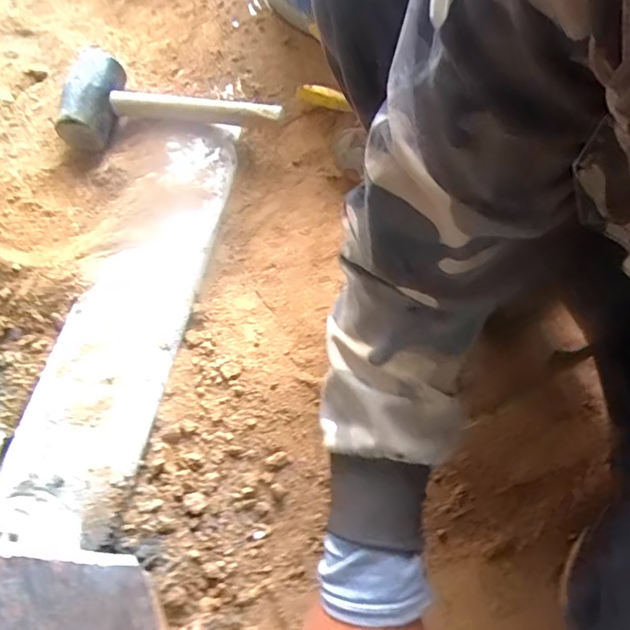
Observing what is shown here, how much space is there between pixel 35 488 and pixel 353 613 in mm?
323

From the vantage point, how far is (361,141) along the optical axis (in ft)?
2.199

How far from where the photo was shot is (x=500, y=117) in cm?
23.4

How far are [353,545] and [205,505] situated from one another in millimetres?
250

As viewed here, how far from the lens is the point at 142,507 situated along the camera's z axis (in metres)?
0.509

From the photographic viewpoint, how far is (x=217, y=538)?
1.685 feet

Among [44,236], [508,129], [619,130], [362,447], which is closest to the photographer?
[619,130]

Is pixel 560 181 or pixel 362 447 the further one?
pixel 362 447

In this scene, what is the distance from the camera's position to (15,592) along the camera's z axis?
0.707 feet

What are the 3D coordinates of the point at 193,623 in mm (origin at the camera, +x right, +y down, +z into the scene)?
(-116, 293, 485)

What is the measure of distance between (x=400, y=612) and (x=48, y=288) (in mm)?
503

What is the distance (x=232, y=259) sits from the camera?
0.675m

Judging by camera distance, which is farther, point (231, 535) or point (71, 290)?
point (71, 290)

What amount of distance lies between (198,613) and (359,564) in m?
0.259

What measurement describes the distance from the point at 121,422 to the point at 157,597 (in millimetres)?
169

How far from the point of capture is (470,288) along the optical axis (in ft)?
1.045

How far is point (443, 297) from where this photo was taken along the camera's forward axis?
31.8cm

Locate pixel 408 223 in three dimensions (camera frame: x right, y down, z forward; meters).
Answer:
(0.053, -0.051, 0.299)

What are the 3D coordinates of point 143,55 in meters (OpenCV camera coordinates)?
(-0.257, -0.389, 0.809)

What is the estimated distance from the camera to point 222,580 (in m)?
0.499

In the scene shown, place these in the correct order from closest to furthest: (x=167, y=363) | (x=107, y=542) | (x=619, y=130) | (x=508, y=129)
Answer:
1. (x=619, y=130)
2. (x=508, y=129)
3. (x=107, y=542)
4. (x=167, y=363)

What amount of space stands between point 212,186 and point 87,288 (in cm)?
20.1

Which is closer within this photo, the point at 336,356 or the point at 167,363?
the point at 336,356
